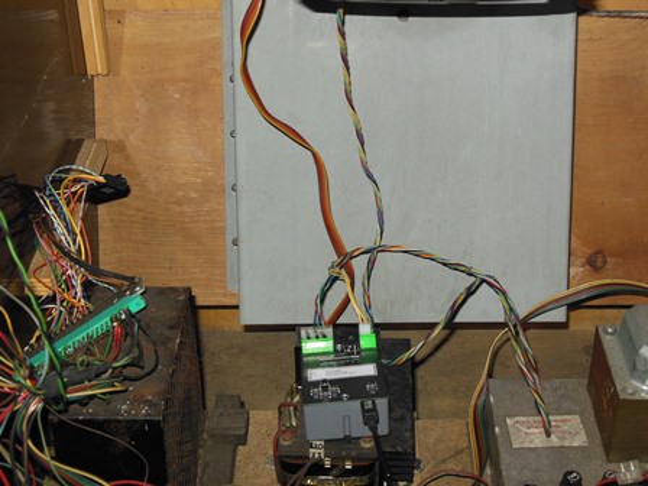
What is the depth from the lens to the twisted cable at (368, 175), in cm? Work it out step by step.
Edges: (342, 8), (372, 321)
True size across the line of sight: about 22.2 cm
Size in the image = sqrt((372 - 342)^2 + (321 - 8)^2) = 314 px
Focal length: about 940 px
Depth = focal length * true size / size in the image = 940 * 22.2 / 314 = 66.5 cm
